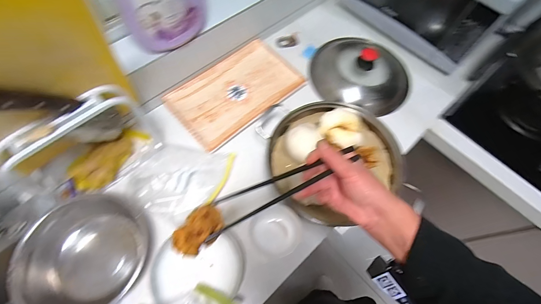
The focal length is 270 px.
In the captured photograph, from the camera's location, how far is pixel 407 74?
83.0 cm

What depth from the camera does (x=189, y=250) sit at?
11.74 inches

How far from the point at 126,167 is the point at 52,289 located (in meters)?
0.27

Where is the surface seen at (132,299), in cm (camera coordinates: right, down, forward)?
(-27.3, 29.3, 52.7)

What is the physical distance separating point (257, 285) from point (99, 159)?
0.46m

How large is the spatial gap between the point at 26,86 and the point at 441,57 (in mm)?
964

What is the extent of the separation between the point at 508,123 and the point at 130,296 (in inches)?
41.67

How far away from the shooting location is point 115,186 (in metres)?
0.60

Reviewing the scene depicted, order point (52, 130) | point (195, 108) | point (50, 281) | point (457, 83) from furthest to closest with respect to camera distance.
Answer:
point (457, 83) > point (195, 108) > point (50, 281) > point (52, 130)

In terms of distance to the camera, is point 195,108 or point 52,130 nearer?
point 52,130

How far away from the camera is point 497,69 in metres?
0.74

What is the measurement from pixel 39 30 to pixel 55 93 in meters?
0.11

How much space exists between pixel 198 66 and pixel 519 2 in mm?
810

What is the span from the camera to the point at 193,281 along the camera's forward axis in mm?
533

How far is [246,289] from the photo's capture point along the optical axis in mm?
552

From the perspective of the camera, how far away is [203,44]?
2.582 ft

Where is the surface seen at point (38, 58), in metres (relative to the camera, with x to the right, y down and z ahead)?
(-0.308, -0.124, 0.353)

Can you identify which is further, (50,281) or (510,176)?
(510,176)

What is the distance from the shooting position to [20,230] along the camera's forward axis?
1.919ft

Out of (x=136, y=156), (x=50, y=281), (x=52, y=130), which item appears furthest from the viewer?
(x=136, y=156)

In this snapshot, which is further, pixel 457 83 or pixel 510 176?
pixel 457 83

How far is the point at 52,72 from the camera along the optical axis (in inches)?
15.11

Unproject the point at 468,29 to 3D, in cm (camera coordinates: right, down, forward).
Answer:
(52.4, -32.3, 70.3)
